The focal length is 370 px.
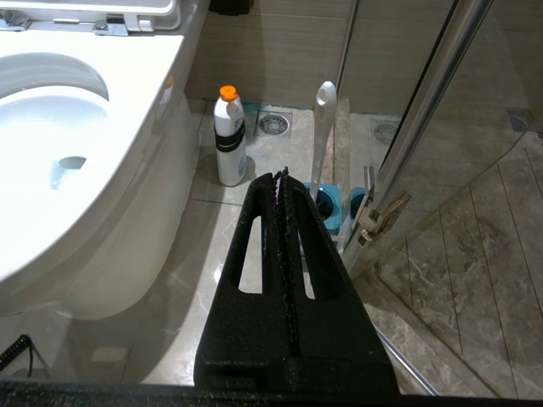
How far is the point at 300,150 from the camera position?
98.9 cm

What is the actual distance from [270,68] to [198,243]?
50.6 cm

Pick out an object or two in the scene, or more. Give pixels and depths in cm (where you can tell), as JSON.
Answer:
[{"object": "orange cap", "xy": [228, 94], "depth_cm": 70.1}, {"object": "brush handle", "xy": [322, 130]}]

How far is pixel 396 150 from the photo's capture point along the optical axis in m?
0.404

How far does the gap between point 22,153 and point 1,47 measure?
0.173m

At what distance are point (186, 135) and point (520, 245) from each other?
2.604 ft

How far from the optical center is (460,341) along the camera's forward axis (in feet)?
2.301

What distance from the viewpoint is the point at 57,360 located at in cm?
67.6

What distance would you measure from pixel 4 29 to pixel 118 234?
1.282 ft

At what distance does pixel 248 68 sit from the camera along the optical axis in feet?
3.219

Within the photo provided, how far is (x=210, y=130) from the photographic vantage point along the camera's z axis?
1029 mm

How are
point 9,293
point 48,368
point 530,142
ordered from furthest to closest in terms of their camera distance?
point 530,142, point 48,368, point 9,293

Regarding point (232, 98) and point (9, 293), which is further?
point (232, 98)

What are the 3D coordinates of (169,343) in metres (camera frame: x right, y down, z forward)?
(-0.200, 0.275, 0.699)

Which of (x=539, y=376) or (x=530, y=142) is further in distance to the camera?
(x=530, y=142)

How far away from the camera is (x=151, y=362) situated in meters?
0.678

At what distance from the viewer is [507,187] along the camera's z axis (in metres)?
0.921

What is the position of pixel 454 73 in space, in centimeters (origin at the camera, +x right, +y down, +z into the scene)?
(14.9, -10.7, 31.0)
